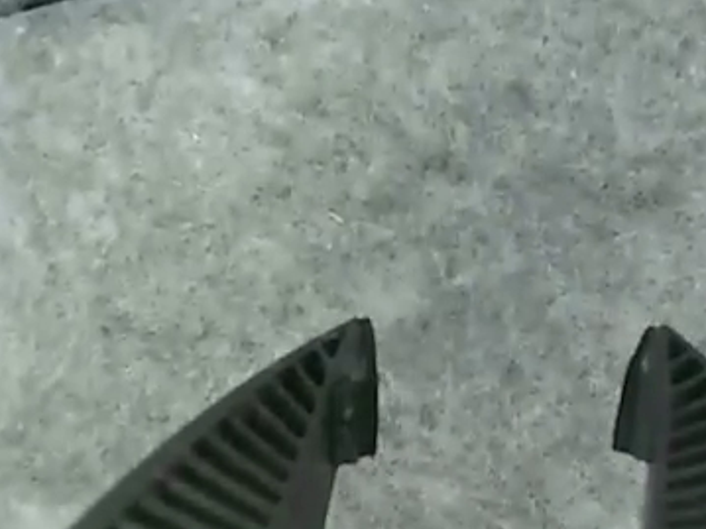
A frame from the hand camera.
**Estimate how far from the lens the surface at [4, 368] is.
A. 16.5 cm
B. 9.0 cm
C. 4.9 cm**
A

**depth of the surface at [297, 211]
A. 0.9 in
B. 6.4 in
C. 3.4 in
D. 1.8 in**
B

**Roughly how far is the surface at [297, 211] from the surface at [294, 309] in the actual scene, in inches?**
0.7 in

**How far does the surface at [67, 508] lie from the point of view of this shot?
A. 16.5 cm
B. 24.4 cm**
A

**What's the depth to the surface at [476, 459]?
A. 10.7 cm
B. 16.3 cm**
B

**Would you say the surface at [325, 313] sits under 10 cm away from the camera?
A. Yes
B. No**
B

